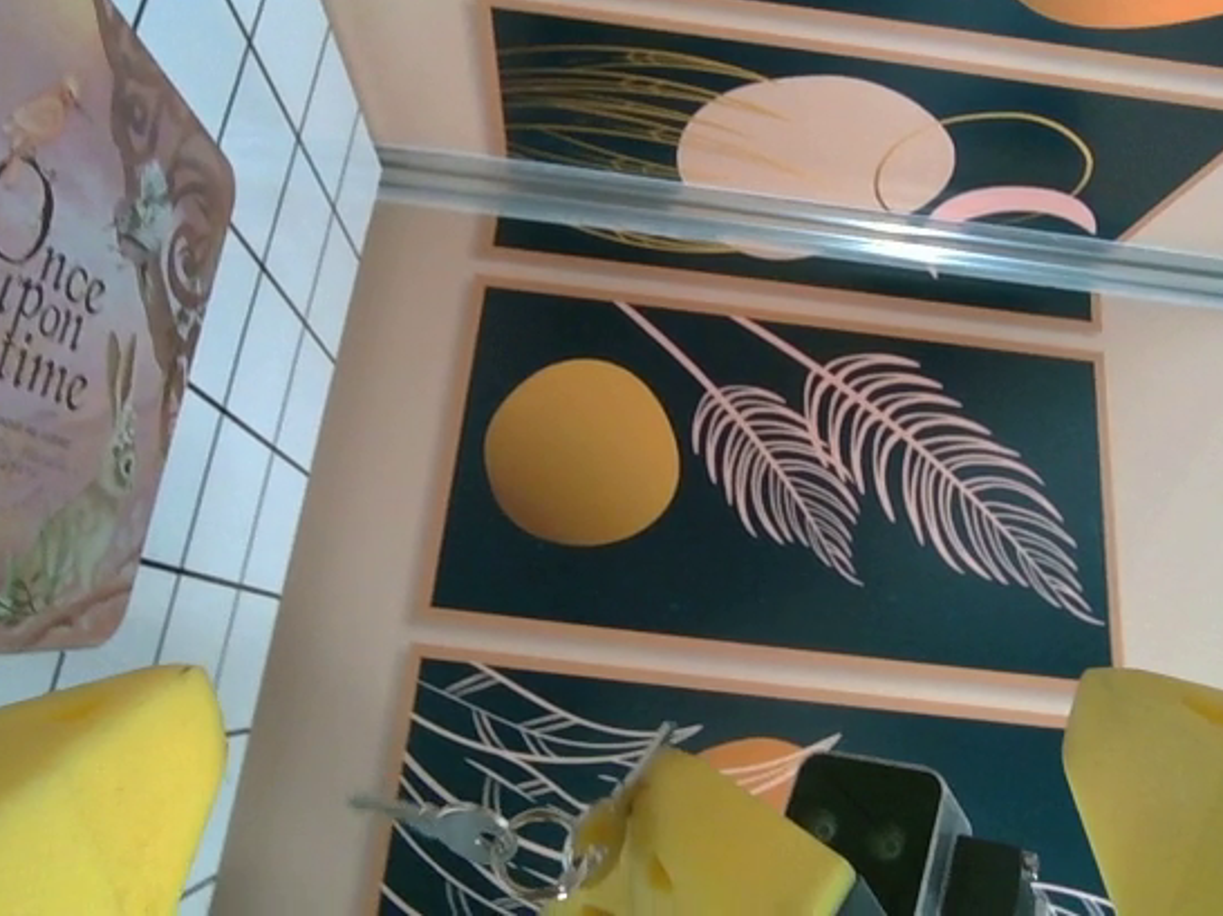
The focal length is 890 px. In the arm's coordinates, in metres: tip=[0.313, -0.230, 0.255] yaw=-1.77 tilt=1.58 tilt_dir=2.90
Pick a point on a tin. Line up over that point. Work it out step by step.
Tin: pixel (41, 334)
Going straight down, the gripper lands: left of the image
Offset right in the image ≈ -0.047 m, after correcting for the viewing angle (in raw pixels, the point is right of the landing spot)
Offset up in the image ≈ -0.145 m
Image right, in the arm's axes = (cos(yaw), sin(yaw)) = (cos(-1.77), sin(-1.77)) = (-0.198, -0.980)
Image up, in the arm's axes = (-sin(yaw), cos(yaw)) = (0.980, -0.198)
Move = offset right × image right + offset up × image up = -0.047 × (-0.198, -0.980) + (-0.145) × (0.980, -0.198) = (-0.133, 0.075) m
Goal = tip + move = (0.313, -0.230) + (-0.133, 0.075) = (0.180, -0.155) m
Distance to move = √((-0.133)² + 0.075²) = 0.153 m
Lined up to begin with (within 0.02 m)? 0.153 ≥ 0.02, so no
